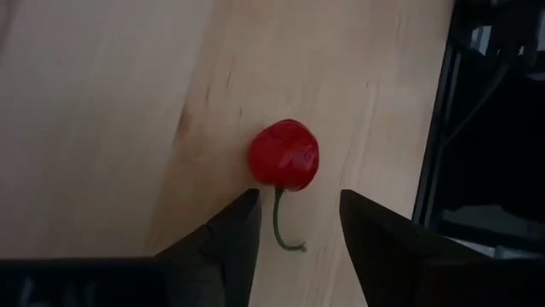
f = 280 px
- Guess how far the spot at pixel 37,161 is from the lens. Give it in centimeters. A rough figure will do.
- Roughly 7 cm from the viewpoint.
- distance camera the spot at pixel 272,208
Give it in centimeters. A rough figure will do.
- Estimated at 12 cm.
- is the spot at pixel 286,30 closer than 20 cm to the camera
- yes
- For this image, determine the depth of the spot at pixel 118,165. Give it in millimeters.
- 86 mm from the camera.
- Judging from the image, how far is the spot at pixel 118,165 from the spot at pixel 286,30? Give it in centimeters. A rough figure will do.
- That's roughly 8 cm.
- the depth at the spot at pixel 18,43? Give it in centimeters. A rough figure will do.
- It's 7 cm away.
